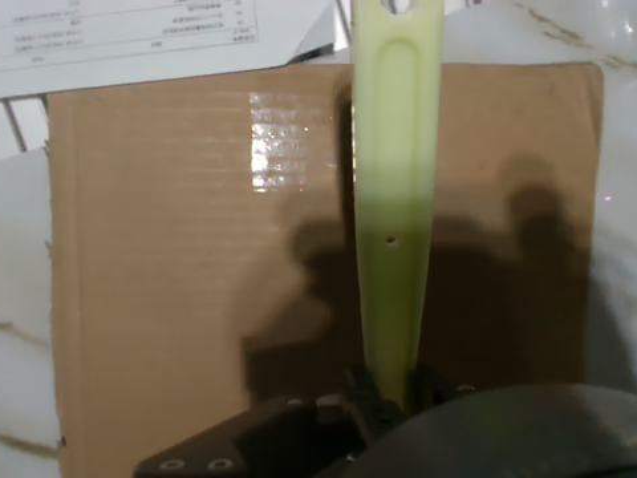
So how far away from us is the spot at pixel (508, 296) in this picture?
around 13.3 inches
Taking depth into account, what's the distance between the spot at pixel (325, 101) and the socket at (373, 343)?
not visible
What's the camera depth reading for the cardboard at (159, 266)?
around 12.5 inches
How far is the spot at pixel (33, 239) from me, looking through this camera?
around 12.4 inches
